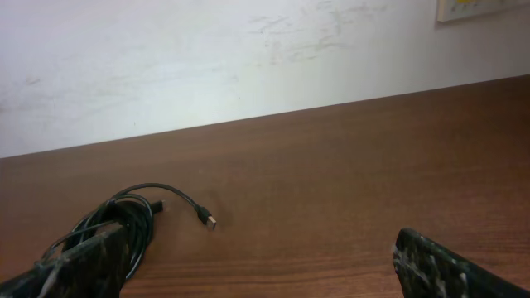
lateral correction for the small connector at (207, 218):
left
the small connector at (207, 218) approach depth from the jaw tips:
0.209 metres
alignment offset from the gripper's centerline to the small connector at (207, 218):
0.074 metres left / 0.160 metres down
